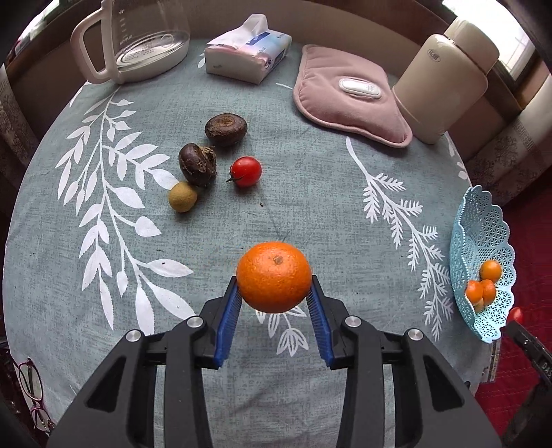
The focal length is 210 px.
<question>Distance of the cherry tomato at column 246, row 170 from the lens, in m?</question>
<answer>0.178 m</answer>
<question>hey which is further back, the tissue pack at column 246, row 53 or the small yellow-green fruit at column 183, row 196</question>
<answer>the tissue pack</answer>
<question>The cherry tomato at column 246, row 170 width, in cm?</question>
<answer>2.7 cm</answer>
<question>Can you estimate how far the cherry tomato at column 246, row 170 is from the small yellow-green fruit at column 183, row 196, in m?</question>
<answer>0.058 m</answer>
